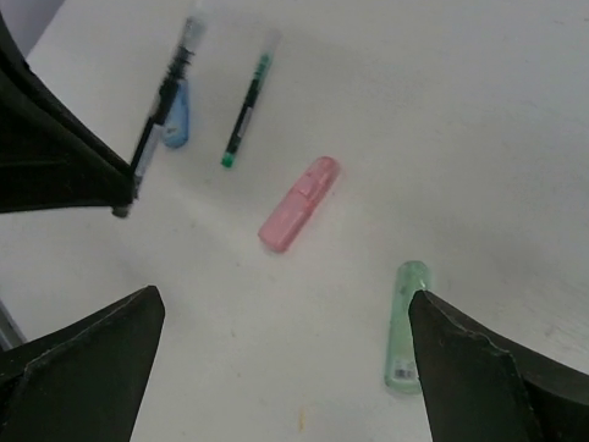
Q1. I wonder if point 461,423 is further away from the camera than point 285,238. (Y/N)
A1. N

Q2. How far back from the lens is point 183,144?
A2. 18.8 inches

Q3. which one closer to camera, point 479,294 or point 133,216?
A3. Point 479,294

Q4. Tell me the distance from the viewpoint to point 486,120.
A4. 13.3 inches

Q5. I want to know how far point 392,216 is from the camera.
A5. 13.7 inches

Q6. Tell me the distance between point 392,216 and point 285,238.
A6. 3.4 inches

Q7. Compute the norm of the vector from point 479,294 to point 183,144.
A7. 12.3 inches

